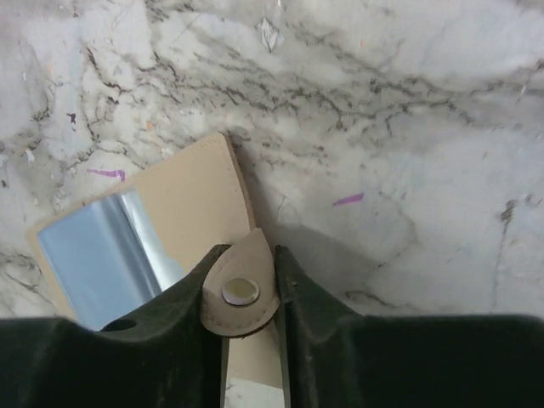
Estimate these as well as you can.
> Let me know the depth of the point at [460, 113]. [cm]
approximately 11.4 cm
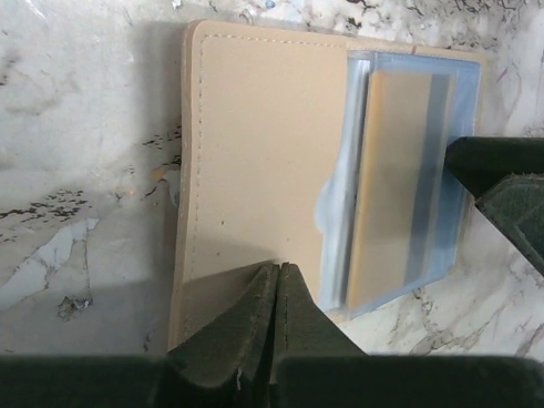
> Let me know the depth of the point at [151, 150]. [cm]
approximately 11.6 cm
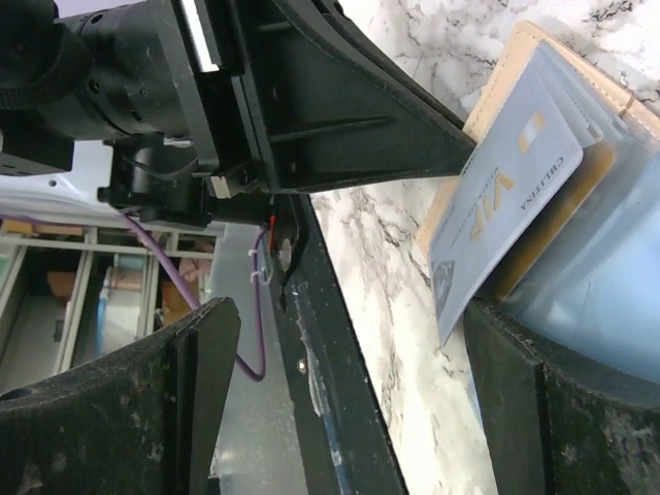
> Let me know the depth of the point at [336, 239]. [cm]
approximately 31.8 cm
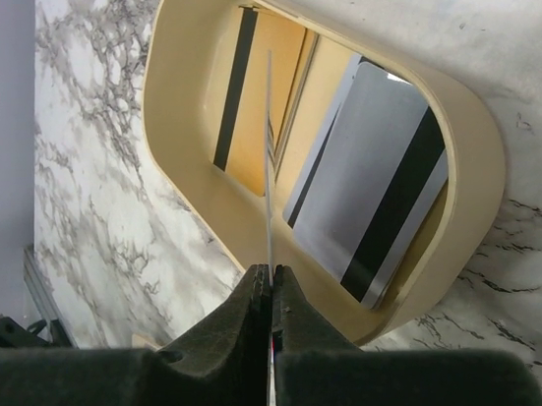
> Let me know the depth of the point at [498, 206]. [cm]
approximately 13.1 cm
